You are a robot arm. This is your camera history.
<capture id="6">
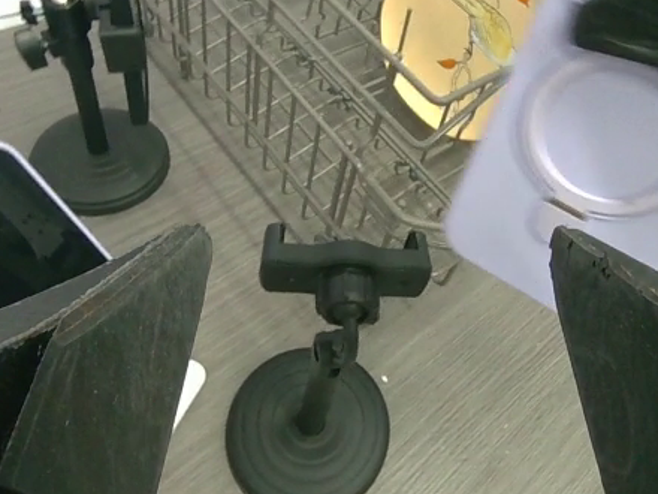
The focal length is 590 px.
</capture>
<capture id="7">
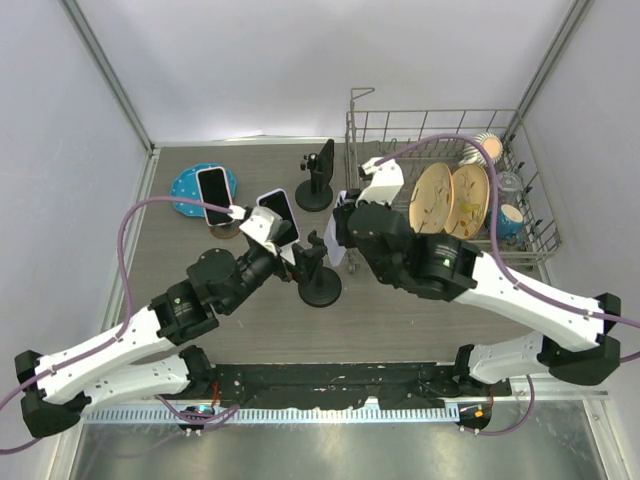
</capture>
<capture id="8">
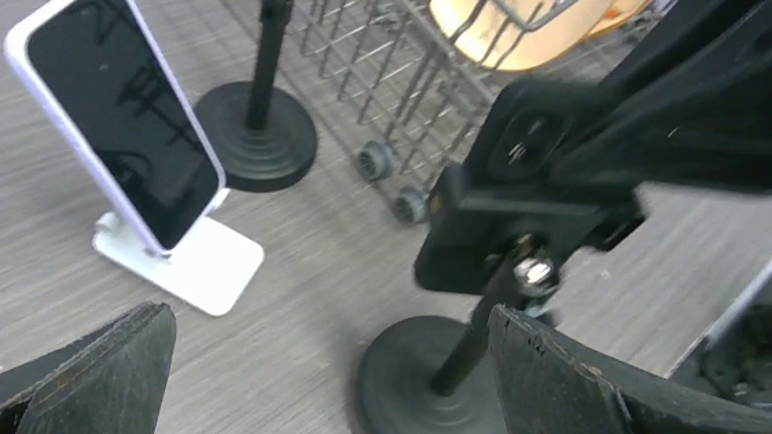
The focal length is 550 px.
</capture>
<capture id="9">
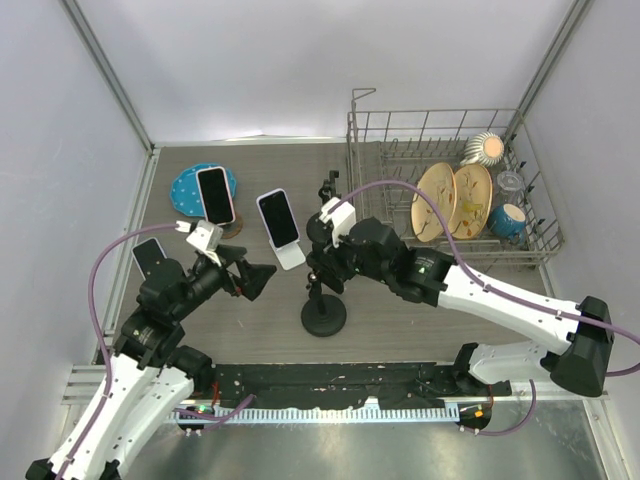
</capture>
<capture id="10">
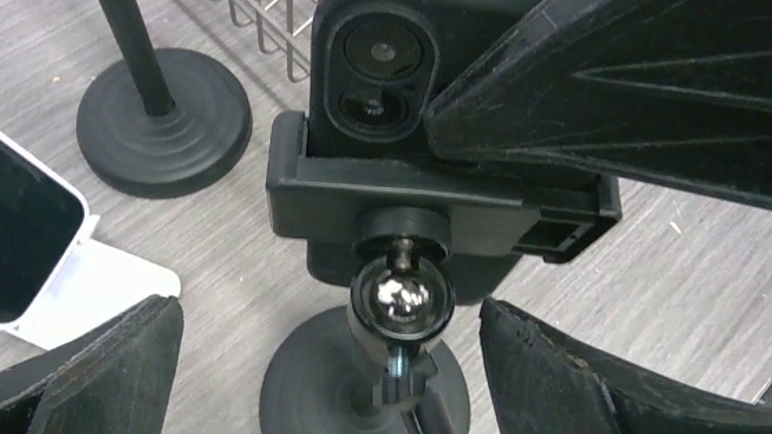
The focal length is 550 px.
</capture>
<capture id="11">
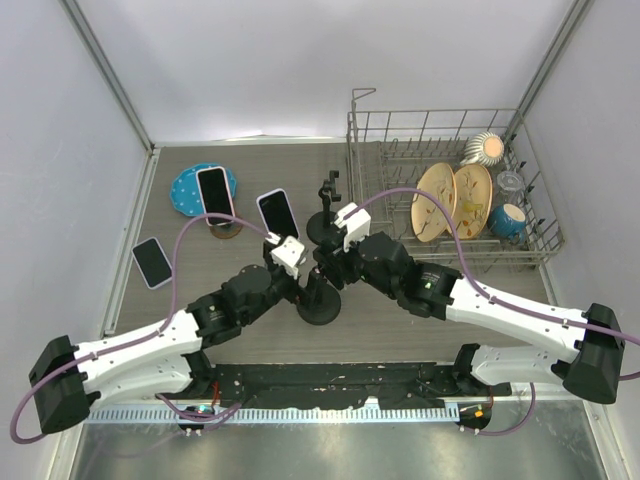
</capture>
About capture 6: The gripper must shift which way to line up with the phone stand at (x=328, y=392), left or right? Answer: Left.
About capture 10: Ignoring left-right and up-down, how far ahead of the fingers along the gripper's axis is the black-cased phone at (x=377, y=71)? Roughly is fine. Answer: That'd be 2cm.
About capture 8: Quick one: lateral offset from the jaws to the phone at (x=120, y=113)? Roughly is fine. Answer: 11cm left, roughly.
